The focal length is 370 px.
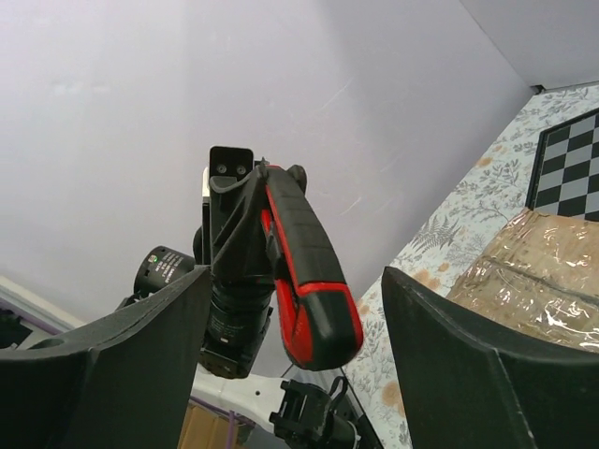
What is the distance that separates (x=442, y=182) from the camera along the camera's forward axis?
841 mm

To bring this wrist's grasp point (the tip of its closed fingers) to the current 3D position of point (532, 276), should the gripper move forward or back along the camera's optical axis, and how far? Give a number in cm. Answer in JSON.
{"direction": "forward", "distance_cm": 10.1}

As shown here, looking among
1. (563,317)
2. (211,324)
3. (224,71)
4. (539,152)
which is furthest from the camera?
(224,71)

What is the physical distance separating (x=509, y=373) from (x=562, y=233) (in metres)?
0.246

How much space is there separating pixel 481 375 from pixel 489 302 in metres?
0.223

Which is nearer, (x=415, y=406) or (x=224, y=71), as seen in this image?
(x=415, y=406)

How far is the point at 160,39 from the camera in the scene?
0.668 meters

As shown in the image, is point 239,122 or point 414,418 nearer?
point 414,418

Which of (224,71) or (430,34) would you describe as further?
(430,34)

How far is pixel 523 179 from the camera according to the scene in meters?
0.651

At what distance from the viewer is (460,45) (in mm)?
784

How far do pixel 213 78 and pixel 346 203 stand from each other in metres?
0.370

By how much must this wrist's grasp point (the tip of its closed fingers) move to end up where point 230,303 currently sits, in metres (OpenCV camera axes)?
(-0.056, 0.043, 0.154)

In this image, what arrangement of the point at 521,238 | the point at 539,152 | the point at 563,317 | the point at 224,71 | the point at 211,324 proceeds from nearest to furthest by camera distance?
the point at 563,317 < the point at 521,238 < the point at 211,324 < the point at 539,152 < the point at 224,71

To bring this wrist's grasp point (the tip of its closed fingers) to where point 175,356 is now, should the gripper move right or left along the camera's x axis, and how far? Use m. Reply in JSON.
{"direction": "left", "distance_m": 0.035}

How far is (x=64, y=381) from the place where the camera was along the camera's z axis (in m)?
0.058

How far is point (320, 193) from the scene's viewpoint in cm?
79.0

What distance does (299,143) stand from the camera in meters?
0.759

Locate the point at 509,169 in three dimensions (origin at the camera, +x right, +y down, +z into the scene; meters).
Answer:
(0.400, -0.112, 0.696)

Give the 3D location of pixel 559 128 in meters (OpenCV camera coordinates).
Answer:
(0.448, -0.173, 0.628)

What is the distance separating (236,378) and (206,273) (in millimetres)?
272

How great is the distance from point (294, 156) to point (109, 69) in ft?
1.233

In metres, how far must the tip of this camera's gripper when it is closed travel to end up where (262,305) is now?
0.171

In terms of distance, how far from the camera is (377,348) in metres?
0.665

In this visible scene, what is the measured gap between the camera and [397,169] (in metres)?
0.814

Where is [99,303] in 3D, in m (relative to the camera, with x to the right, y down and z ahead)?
(-0.410, 0.154, 0.748)

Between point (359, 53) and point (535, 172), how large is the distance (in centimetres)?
40.2
